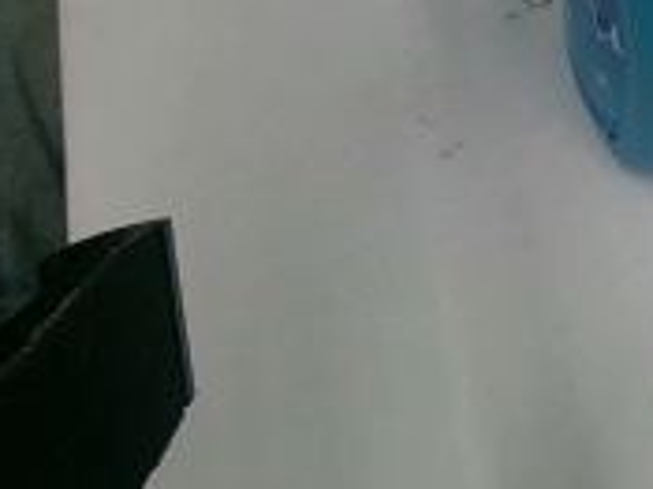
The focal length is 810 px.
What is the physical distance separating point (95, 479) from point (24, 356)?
0.64 inches

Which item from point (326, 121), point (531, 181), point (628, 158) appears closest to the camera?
point (628, 158)

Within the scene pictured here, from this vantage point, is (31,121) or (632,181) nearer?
(632,181)

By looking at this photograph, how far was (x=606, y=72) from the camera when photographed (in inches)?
7.57

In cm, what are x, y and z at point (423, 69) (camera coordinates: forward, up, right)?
(25.5, 5.6, 3.1)

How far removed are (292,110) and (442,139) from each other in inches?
2.01

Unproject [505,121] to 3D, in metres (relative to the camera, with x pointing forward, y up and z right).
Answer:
(0.239, 0.037, 0.054)

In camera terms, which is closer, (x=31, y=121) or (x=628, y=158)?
(x=628, y=158)

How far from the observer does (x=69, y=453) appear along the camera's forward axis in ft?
0.26

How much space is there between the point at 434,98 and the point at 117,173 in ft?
0.34

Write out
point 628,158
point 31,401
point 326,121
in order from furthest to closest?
1. point 326,121
2. point 628,158
3. point 31,401

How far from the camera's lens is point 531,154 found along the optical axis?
232 millimetres

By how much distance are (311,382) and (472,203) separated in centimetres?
6.7

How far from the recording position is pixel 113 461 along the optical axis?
0.09 metres

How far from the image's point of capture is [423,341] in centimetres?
22.2

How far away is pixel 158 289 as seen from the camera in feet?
0.31

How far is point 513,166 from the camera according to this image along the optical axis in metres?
0.23

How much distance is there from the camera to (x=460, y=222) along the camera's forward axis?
0.761ft

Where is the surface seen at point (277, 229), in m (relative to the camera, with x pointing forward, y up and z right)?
(0.250, 0.005, -0.013)

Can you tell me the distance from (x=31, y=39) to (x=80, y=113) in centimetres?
18.0

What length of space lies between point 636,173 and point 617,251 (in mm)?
25

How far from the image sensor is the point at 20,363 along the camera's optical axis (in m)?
0.07
